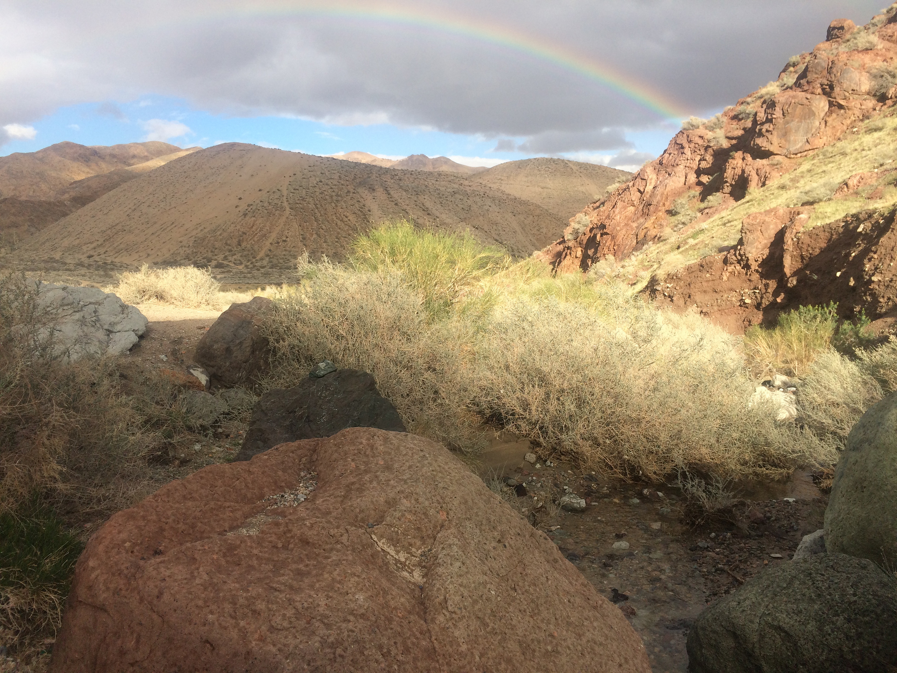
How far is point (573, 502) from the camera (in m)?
4.793
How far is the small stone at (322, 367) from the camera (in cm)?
463.7
